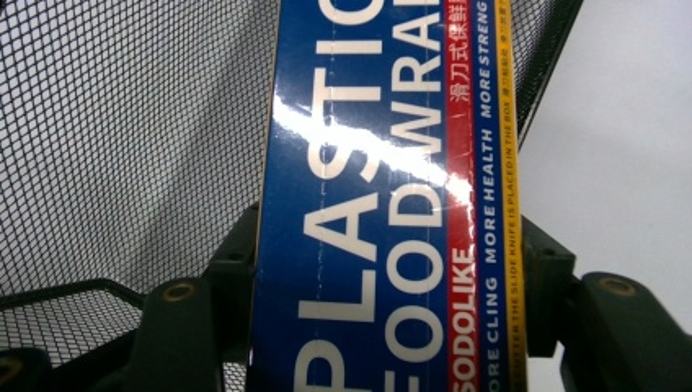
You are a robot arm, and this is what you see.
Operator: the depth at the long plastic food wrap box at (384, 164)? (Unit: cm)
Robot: Roughly 7.2 centimetres
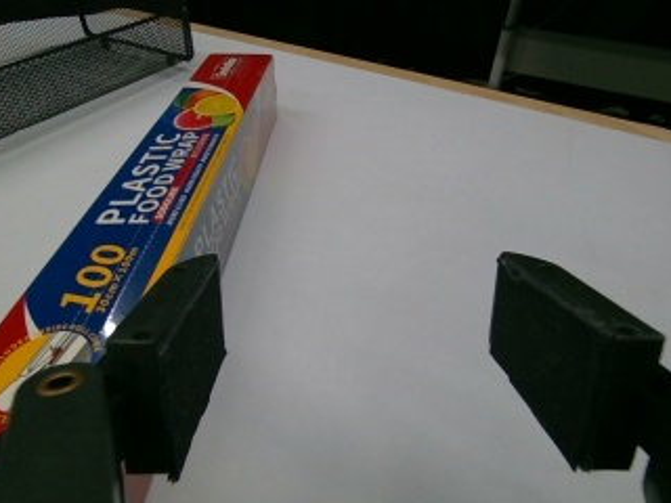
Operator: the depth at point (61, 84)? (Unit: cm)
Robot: Roughly 36.7 centimetres
